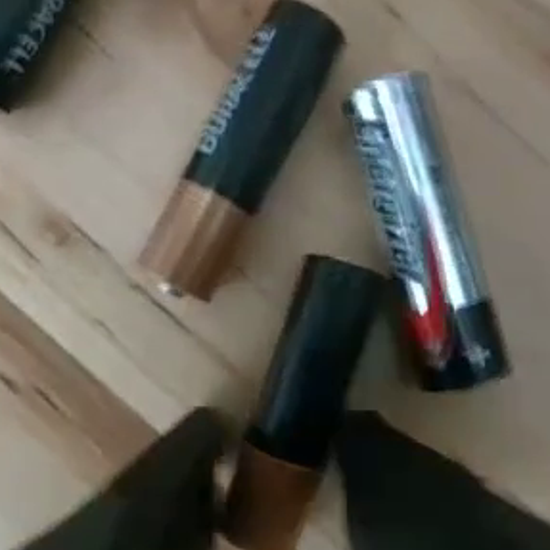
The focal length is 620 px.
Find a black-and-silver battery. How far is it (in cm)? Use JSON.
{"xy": [451, 328], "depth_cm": 7.9}
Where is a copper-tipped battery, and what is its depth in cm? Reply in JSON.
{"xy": [282, 73], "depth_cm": 8.0}
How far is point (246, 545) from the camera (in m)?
0.087
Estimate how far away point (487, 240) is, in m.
0.088
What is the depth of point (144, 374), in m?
0.092
